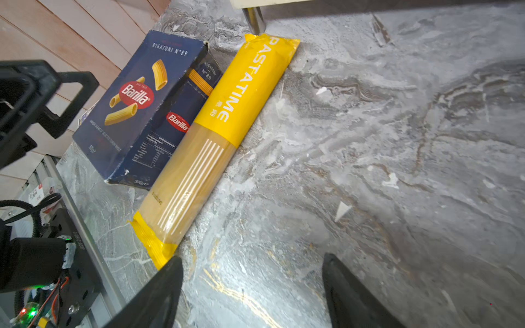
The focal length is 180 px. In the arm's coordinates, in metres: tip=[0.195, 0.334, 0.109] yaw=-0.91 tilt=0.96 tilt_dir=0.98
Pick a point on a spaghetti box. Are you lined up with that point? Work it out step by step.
Spaghetti box: at (130, 133)
Where the gripper would land if lowered straight down: (288, 257)
Offset right in the image ≈ -0.162 m
Offset up in the image ≈ 0.127 m
Image right, in the arm's axes = (cos(yaw), sin(yaw)) = (cos(-0.91), sin(-0.91)) = (0.614, -0.790)
Image up, in the arm's axes = (-sin(yaw), cos(yaw)) = (0.790, 0.614)
Move = offset right · image right + offset up · image up = -0.162 · (0.614, -0.790) + 0.127 · (0.790, 0.614) = (0.001, 0.206) m
Goal = tip + move = (0.195, 0.334) + (0.001, 0.206) = (0.196, 0.540) m
Distance to move = √(0.001² + 0.206²) = 0.206 m
Lined up (within 0.02 m)? 0.206 ≥ 0.02, so no
